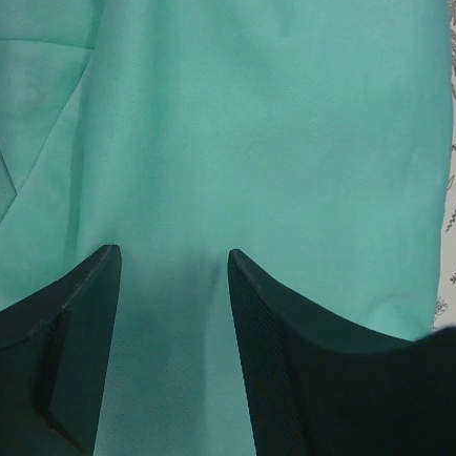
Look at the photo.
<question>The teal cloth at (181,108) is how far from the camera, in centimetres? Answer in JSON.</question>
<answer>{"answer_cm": 15.3}</answer>
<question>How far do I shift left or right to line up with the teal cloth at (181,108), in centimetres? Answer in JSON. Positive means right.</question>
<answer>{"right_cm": 0.4}</answer>
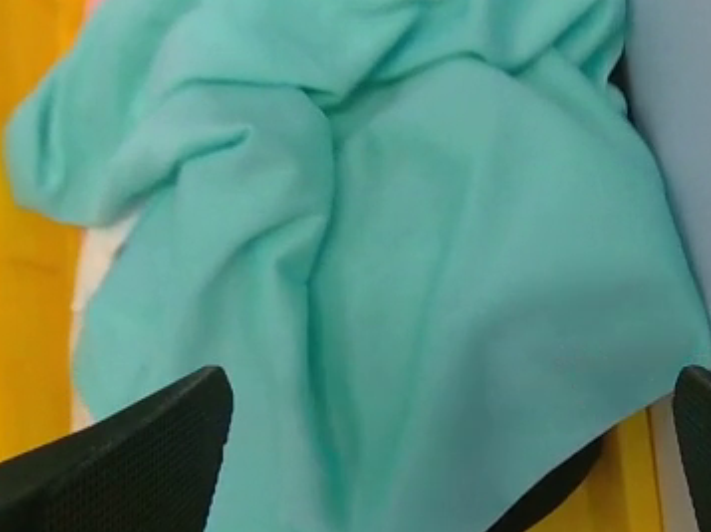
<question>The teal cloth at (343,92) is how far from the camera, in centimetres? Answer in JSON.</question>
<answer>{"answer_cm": 24.7}</answer>
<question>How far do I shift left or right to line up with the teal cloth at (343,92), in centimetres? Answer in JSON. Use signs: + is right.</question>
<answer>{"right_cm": -3.5}</answer>
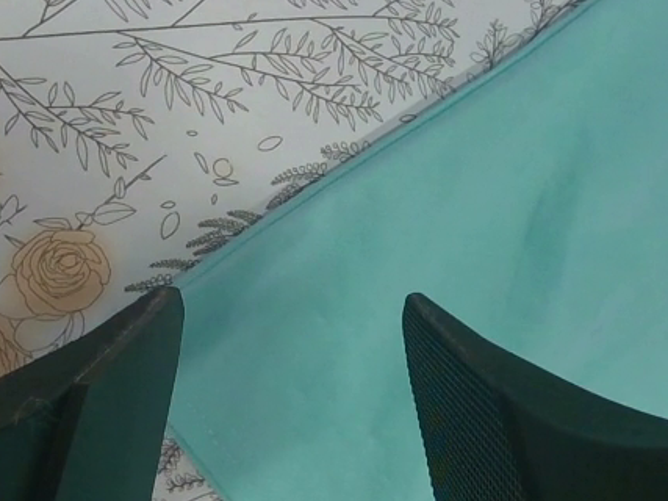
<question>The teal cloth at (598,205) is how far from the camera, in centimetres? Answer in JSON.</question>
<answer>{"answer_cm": 23.1}</answer>
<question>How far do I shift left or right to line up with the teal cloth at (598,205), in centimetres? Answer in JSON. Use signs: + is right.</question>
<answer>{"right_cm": 11.7}</answer>
